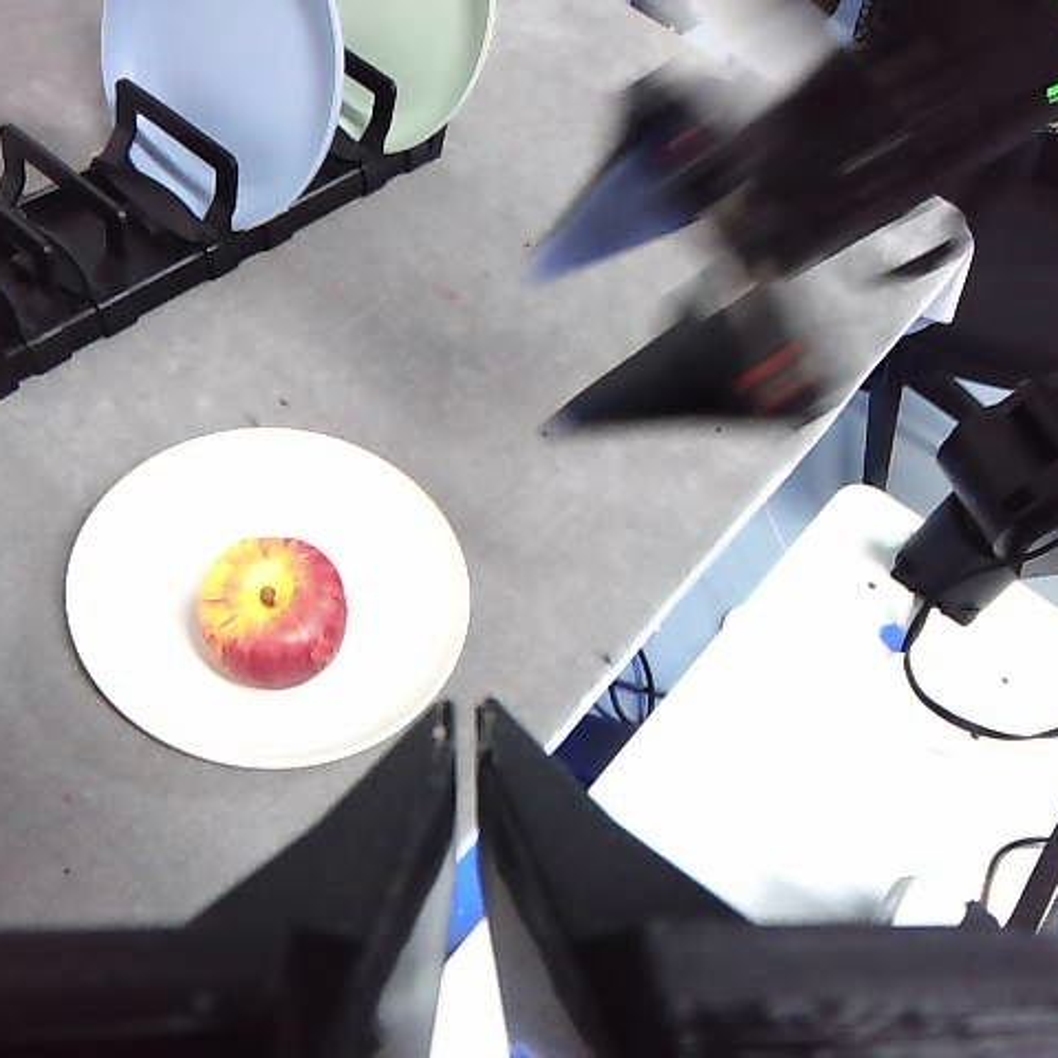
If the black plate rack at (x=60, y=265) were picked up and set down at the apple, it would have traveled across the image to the right.
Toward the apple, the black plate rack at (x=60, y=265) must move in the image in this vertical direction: down.
